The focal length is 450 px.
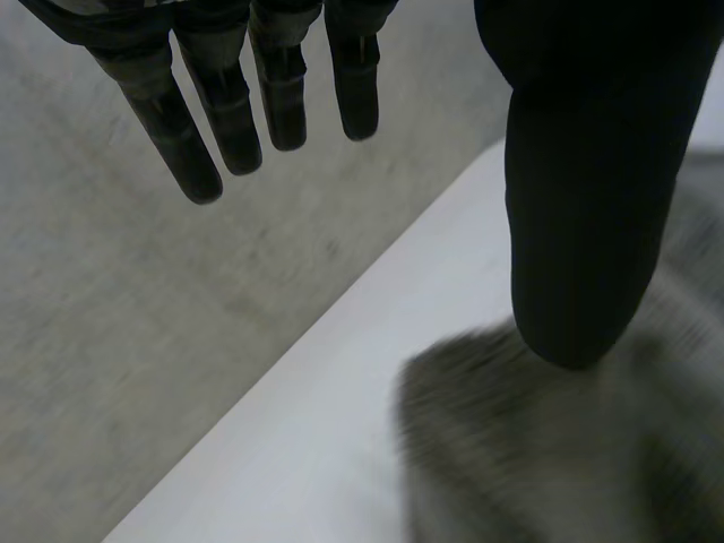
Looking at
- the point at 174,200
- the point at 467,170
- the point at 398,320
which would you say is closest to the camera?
the point at 398,320

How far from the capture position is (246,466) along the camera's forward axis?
487mm

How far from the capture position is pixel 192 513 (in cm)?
48.4

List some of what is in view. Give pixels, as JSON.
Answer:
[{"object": "towel", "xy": [566, 451]}]

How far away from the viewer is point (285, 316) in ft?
2.382

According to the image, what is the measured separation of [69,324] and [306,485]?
410mm

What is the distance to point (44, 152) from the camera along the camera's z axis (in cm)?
58.4

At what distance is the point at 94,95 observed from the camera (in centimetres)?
61.6

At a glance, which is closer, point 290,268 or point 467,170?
point 290,268

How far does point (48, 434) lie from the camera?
56.5 centimetres

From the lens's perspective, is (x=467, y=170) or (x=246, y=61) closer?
(x=246, y=61)

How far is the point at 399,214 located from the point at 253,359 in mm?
376

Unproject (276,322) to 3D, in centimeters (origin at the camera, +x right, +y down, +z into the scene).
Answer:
(-14.0, 7.7, 71.8)

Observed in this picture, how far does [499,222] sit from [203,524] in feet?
1.582

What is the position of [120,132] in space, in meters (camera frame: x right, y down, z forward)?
(-0.346, -0.203, 0.628)

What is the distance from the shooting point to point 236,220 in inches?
27.52

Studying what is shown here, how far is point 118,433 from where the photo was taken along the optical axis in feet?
1.978

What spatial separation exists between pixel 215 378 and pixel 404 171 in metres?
0.504
